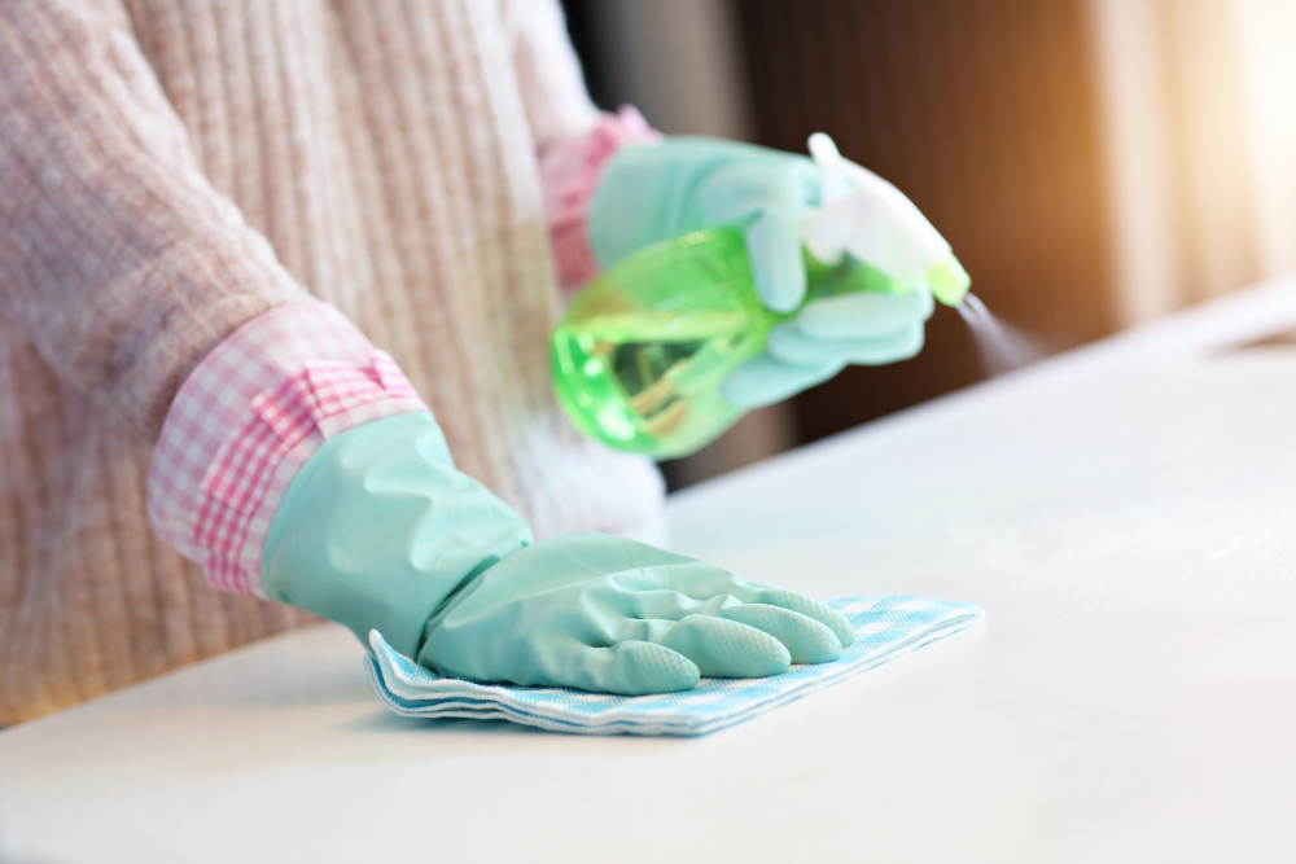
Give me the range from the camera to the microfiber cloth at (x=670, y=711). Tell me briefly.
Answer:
Estimated at 597 mm.
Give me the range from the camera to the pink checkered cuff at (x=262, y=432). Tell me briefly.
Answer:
Estimated at 719 mm.
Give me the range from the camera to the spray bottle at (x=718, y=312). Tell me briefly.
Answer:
Estimated at 917 mm.
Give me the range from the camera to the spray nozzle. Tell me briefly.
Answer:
Estimated at 822 mm.
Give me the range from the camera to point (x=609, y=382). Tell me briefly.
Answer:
Estimated at 947 mm.
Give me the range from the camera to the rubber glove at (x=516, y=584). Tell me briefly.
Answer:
Estimated at 681 mm.
